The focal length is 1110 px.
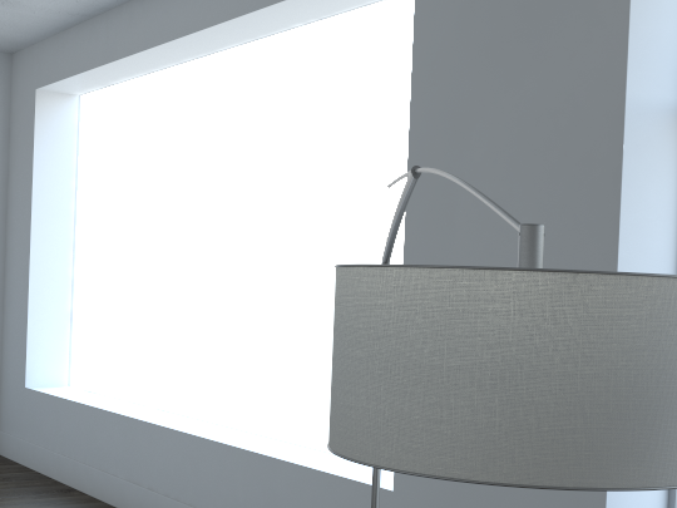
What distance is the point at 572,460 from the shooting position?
3.34 feet

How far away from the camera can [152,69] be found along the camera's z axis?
7.56m

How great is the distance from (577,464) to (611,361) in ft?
0.33

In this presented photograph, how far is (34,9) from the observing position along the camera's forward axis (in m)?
7.49

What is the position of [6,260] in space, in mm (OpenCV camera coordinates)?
(-2671, 52, 8921)

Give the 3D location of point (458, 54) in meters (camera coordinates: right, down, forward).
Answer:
(0.48, -0.80, 4.52)

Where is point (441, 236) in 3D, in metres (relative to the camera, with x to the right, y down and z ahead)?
(0.42, -0.07, 4.54)

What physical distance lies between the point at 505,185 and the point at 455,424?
3.28m

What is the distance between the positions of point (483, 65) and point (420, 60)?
396 mm

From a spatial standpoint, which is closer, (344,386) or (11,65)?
(344,386)

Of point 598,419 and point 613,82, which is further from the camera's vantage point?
point 613,82

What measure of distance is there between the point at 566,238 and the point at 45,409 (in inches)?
205

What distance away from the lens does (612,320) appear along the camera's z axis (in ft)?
3.37

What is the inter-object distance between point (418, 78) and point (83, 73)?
12.3 feet

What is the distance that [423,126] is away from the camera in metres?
4.68

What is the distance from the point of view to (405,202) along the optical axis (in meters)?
2.64

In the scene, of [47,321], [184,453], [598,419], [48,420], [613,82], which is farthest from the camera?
[47,321]

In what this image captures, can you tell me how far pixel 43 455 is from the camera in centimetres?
804

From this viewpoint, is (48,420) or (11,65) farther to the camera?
(11,65)

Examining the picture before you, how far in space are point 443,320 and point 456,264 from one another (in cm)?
342

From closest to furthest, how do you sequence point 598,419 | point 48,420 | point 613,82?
point 598,419 < point 613,82 < point 48,420

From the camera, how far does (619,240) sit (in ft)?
12.4

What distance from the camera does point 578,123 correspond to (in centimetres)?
397
